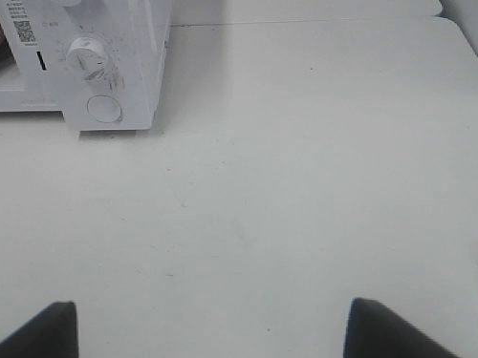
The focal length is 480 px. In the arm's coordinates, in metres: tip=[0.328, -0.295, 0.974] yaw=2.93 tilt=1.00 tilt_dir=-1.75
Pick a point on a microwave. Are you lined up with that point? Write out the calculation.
Microwave: at (125, 57)
Where the gripper would land if lowered straight down: below the picture
Gap right in the picture ≈ -0.083 m
Gap up in the picture ≈ 0.338 m
Picture right, in the arm's axes = (cos(yaw), sin(yaw)) = (cos(2.93), sin(2.93)) = (-0.978, 0.210)
Picture up, in the arm's axes = (-sin(yaw), cos(yaw)) = (-0.210, -0.978)
Move = gap right * picture right + gap up * picture up = -0.083 * (-0.978, 0.210) + 0.338 * (-0.210, -0.978) = (0.010, -0.348) m
Target = tip + move = (0.328, -0.295) + (0.010, -0.348) = (0.338, -0.643) m
Length of the move = sqrt(0.010^2 + (-0.348)^2) = 0.348 m
Lined up (within 0.02 m)? 0.348 >= 0.02, so no
